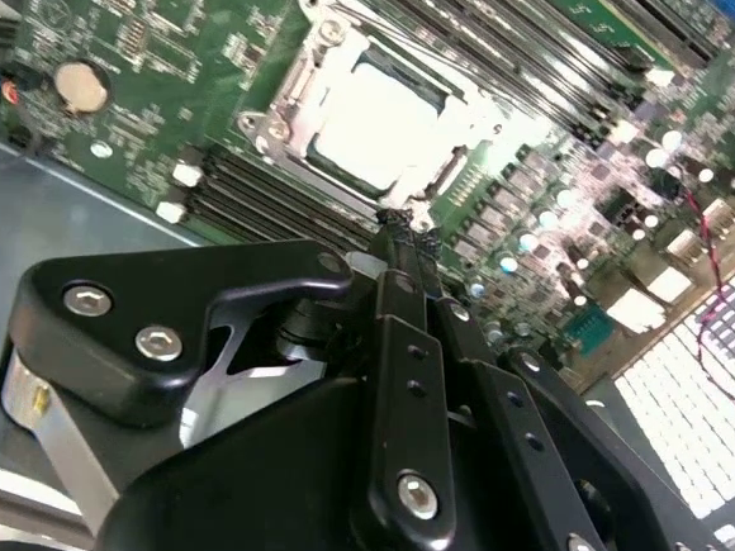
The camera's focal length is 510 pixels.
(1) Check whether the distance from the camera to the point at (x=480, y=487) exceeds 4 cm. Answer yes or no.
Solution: Yes.
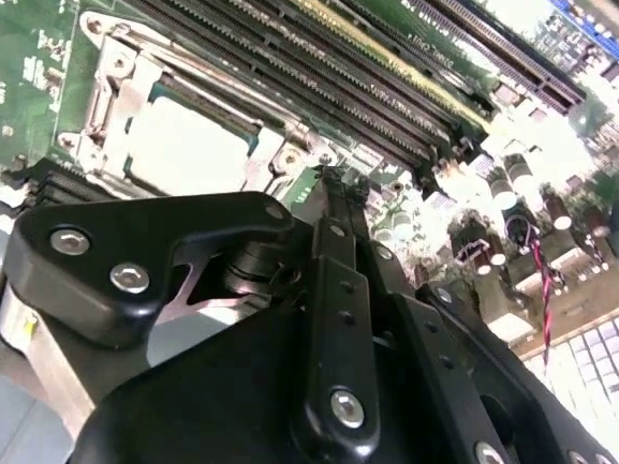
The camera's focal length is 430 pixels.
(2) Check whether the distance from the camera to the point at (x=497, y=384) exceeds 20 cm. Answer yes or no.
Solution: No.
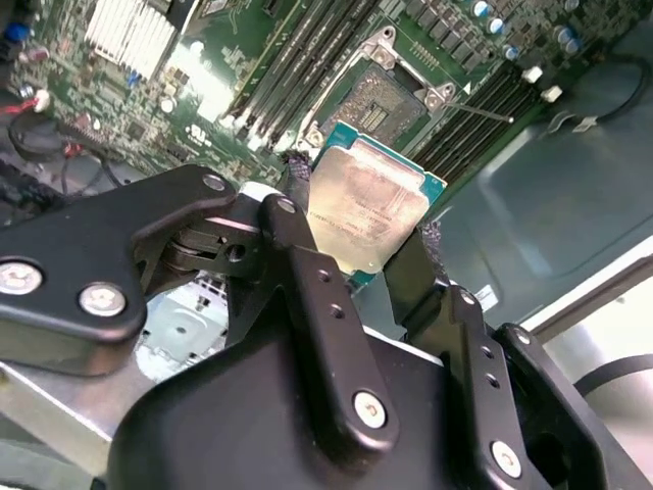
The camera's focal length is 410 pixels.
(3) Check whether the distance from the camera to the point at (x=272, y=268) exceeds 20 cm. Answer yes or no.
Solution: No.
